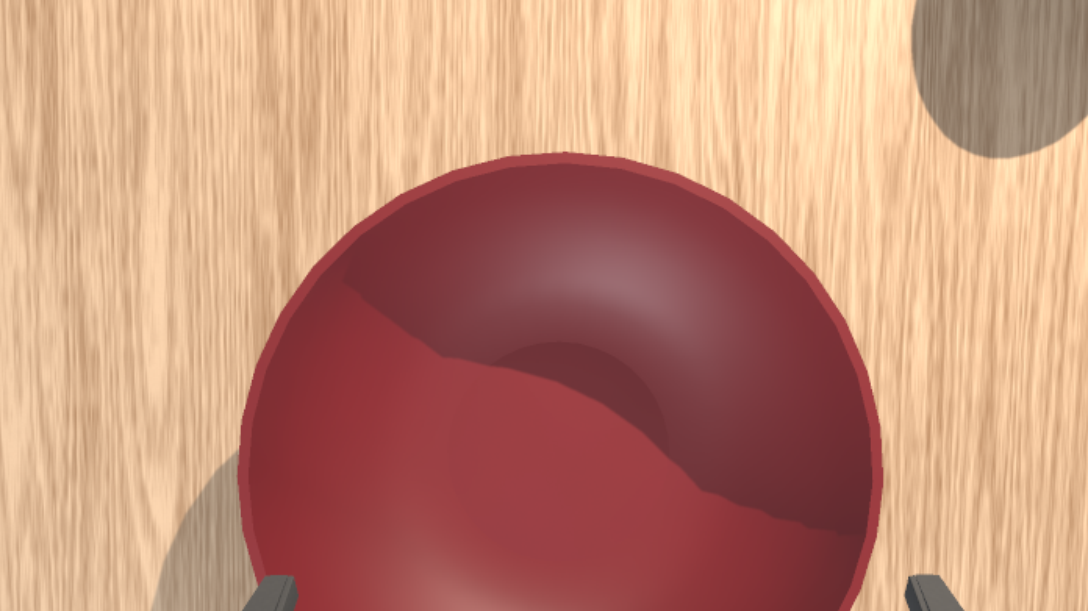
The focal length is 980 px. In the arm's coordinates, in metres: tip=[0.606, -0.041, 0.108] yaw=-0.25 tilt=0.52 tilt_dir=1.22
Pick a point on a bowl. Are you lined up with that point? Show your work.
Bowl: pixel (561, 463)
Going straight down, the gripper lands at: (567, 442)
Error right in the image ≈ -0.001 m
Error up in the image ≈ -0.007 m
Image right, in the arm's axes = (cos(yaw), sin(yaw)) = (cos(-0.25), sin(-0.25)) = (0.969, -0.247)
Image up, in the arm's axes = (-sin(yaw), cos(yaw)) = (0.247, 0.969)
Move = error right * image right + error up * image up = -0.001 * (0.969, -0.247) + (-0.007) * (0.247, 0.969) = (-0.003, -0.007) m
New position = tip + move = (0.606, -0.041) + (-0.003, -0.007) = (0.603, -0.048) m
Length of the move = sqrt((-0.003)^2 + (-0.007)^2) = 0.008 m
Lined up (within 0.02 m)? 0.008 < 0.02, so yes
